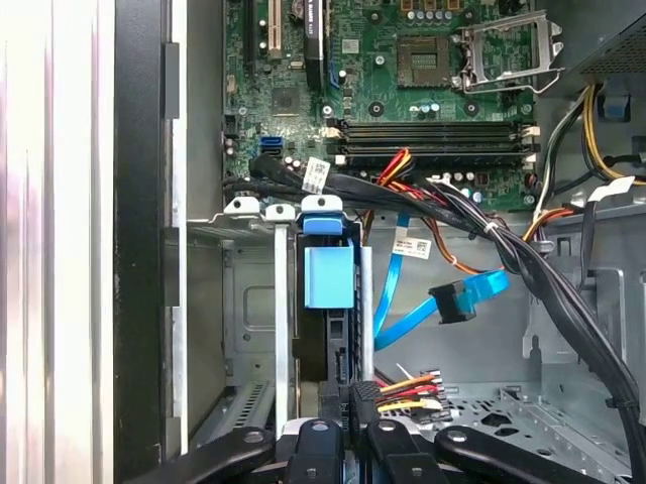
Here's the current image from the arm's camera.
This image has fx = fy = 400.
Q1. Tell me the distance between the motherboard at (344,83) and the bright blue plastic block at (328,264). [millimetres]
A1. 199 millimetres

Q2. Hey, how wide's the bright blue plastic block at (328,264), in millimetres?
A2. 21 millimetres

Q3. Seen from the camera, which is farther off, the motherboard at (344,83) or the bright blue plastic block at (328,264)?
A3. the motherboard

